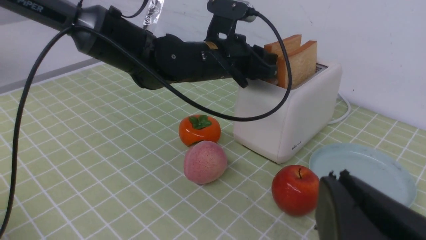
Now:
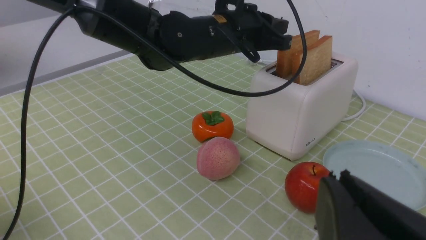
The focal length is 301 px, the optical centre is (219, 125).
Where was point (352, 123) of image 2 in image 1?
[337, 127]
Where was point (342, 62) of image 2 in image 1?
[326, 67]
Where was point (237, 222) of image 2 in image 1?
[224, 226]
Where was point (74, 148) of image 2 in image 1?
[58, 152]
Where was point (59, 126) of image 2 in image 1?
[43, 131]
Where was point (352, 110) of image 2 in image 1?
[337, 113]
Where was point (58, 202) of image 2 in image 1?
[41, 209]
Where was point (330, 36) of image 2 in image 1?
[315, 41]
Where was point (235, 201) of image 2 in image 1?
[223, 205]
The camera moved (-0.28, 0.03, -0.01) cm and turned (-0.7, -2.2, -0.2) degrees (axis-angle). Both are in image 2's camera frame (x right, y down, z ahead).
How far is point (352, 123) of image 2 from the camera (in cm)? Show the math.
Same point in image 1: (337, 127)
Lens distortion: small
With the camera's turn undone = (337, 127) rotated by (0.7, 2.2, 0.2) degrees = (351, 124)
Parallax in x = 351 - 352 = -1 px, too small to triangulate
Depth by eye: about 70.1 cm
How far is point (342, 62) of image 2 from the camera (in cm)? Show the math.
Same point in image 1: (326, 67)
Lens distortion: small
With the camera's turn undone = (326, 67) rotated by (0.7, 2.2, 0.2) degrees = (340, 63)
Parallax in x = 340 - 342 = -2 px, too small to triangulate
Depth by eye: about 58.7 cm
